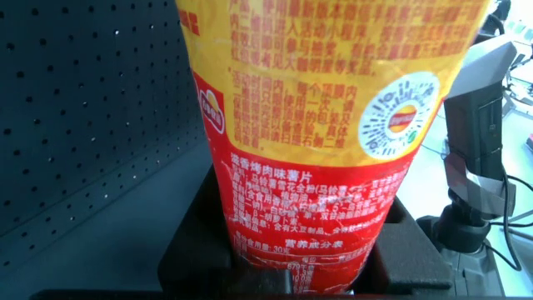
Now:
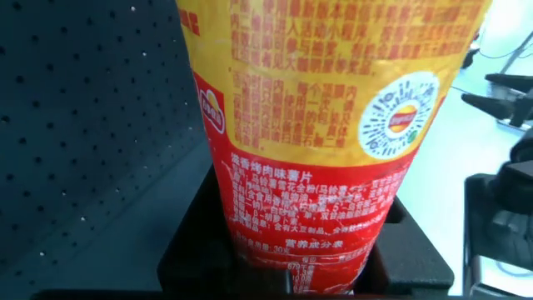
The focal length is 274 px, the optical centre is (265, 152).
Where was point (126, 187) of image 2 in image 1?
[95, 195]
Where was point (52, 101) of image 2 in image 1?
[42, 100]
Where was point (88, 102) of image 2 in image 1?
[76, 107]
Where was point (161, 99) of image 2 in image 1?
[144, 114]
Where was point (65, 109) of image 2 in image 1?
[53, 109]
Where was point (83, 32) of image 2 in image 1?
[85, 44]
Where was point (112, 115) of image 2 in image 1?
[95, 122]
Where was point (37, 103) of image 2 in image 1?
[28, 100]
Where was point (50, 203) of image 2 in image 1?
[16, 199]
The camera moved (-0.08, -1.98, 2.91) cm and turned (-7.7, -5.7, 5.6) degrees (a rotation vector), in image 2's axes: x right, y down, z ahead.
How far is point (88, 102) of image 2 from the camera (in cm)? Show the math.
Match in image 1: (76, 107)
Lens distortion: small
Corrected for the turn = (76, 107) rotated by (7.7, 5.7, -5.6) degrees = (104, 89)
Disparity in x = 104 - 88 = 16 px
Pixels from centre = 104 - 265 = -161 px
Depth = (focal length * move right - pixels from centre * move ahead) / disparity = (274 * (-0.08) - (-161) * 2.91) / 16 = (-21.92 - (-468.51)) / 16 = 446.59 / 16 = 27.9 cm
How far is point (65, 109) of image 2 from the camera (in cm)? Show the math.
Match in image 1: (53, 109)
Lens distortion: small
Corrected for the turn = (53, 109) rotated by (7.7, 5.7, -5.6) degrees = (84, 94)
Disparity in x = 84 - 65 = 19 px
Pixels from centre = 84 - 265 = -181 px
Depth = (focal length * move right - pixels from centre * move ahead) / disparity = (274 * (-0.08) - (-181) * 2.91) / 19 = (-21.92 - (-526.71)) / 19 = 504.79 / 19 = 26.6 cm
